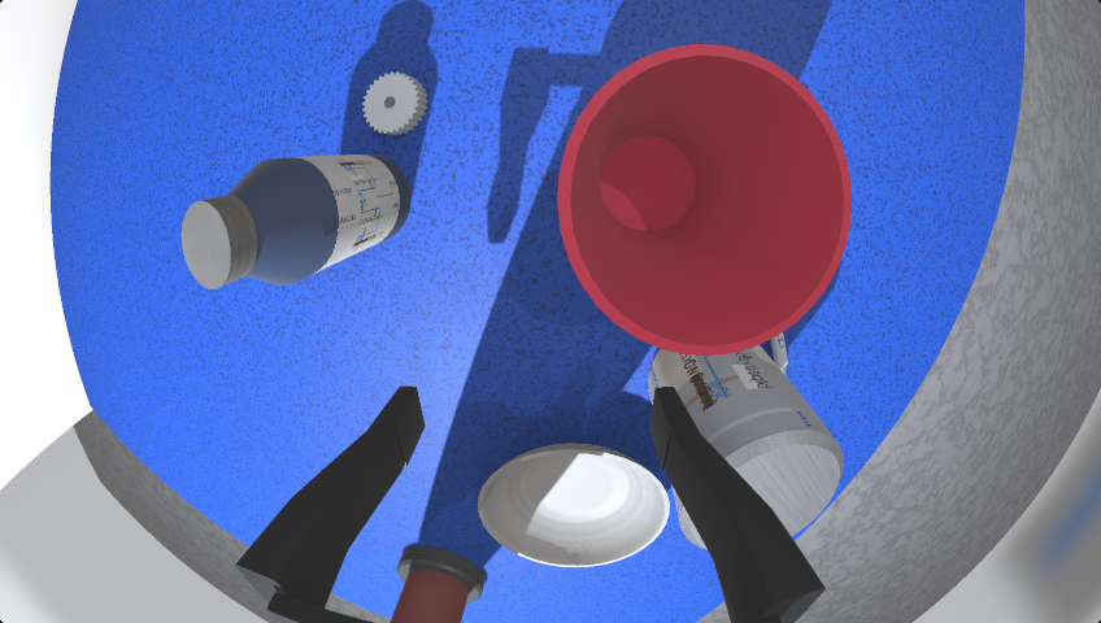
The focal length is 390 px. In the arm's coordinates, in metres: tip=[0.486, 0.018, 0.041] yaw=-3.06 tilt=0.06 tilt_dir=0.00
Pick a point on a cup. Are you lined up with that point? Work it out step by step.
Cup: pixel (704, 200)
Where the gripper would land: (550, 327)
Gap right in the image: about 0.076 m
Gap up in the image: about 0.075 m
Image right, in the arm's axes = (cos(yaw), sin(yaw)) = (cos(-3.06), sin(-3.06)) = (-0.997, -0.082)
Image up, in the arm's axes = (-sin(yaw), cos(yaw)) = (0.082, -0.997)
Move = gap right * image right + gap up * image up = 0.076 * (-0.997, -0.082) + 0.075 * (0.082, -0.997) = (-0.070, -0.081) m
New position = tip + move = (0.486, 0.018) + (-0.070, -0.081) = (0.416, -0.063) m
Length of the move = sqrt((-0.070)^2 + (-0.081)^2) = 0.107 m
Lined up (within 0.02 m)? 0.107 >= 0.02, so no
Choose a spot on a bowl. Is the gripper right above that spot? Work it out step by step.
Bowl: pixel (573, 505)
Where the gripper would land: (550, 327)
Gap right in the image: about 0.015 m
Gap up in the image: about -0.147 m
Image right, in the arm's axes = (cos(yaw), sin(yaw)) = (cos(-3.06), sin(-3.06)) = (-0.997, -0.082)
Image up, in the arm's axes = (-sin(yaw), cos(yaw)) = (0.082, -0.997)
Move = gap right * image right + gap up * image up = 0.015 * (-0.997, -0.082) + (-0.147) * (0.082, -0.997) = (-0.027, 0.145) m
New position = tip + move = (0.486, 0.018) + (-0.027, 0.145) = (0.459, 0.163) m
Length of the move = sqrt((-0.027)^2 + 0.145^2) = 0.147 m
Lined up (within 0.02 m)? 0.147 >= 0.02, so no
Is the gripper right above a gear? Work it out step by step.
Gear: pixel (403, 109)
Where the gripper would land: (550, 327)
Gap right in the image: about -0.074 m
Gap up in the image: about 0.124 m
Image right, in the arm's axes = (cos(yaw), sin(yaw)) = (cos(-3.06), sin(-3.06)) = (-0.997, -0.082)
Image up, in the arm's axes = (-sin(yaw), cos(yaw)) = (0.082, -0.997)
Move = gap right * image right + gap up * image up = -0.074 * (-0.997, -0.082) + 0.124 * (0.082, -0.997) = (0.084, -0.118) m
New position = tip + move = (0.486, 0.018) + (0.084, -0.118) = (0.570, -0.100) m
Length of the move = sqrt(0.084^2 + (-0.118)^2) = 0.145 m
Lined up (within 0.02 m)? 0.145 >= 0.02, so no
